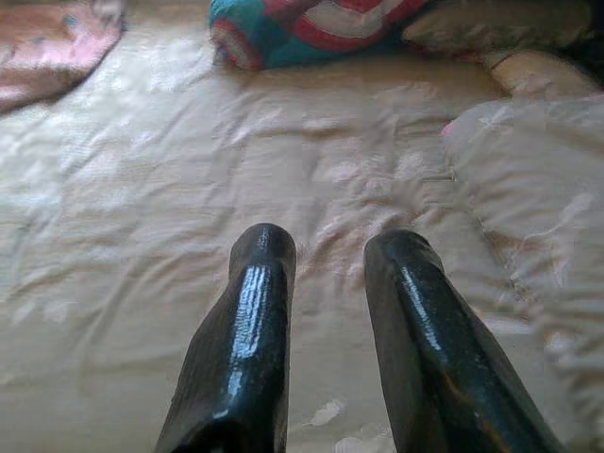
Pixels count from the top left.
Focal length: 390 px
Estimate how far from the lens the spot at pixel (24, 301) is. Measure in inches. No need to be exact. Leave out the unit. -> 18
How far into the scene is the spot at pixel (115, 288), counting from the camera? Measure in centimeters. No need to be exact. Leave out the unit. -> 48
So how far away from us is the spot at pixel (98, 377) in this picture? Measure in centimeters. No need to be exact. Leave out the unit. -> 40
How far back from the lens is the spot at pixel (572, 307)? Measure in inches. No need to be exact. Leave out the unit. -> 14
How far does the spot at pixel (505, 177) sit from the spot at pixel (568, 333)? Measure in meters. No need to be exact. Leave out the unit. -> 0.20
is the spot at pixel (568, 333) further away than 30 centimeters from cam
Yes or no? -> yes
